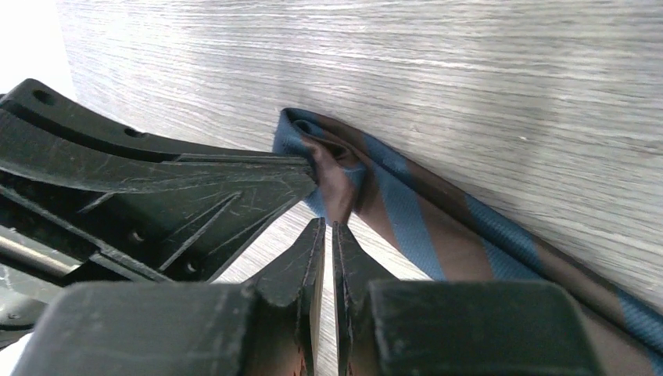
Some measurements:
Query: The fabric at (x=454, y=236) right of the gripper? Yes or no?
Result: yes
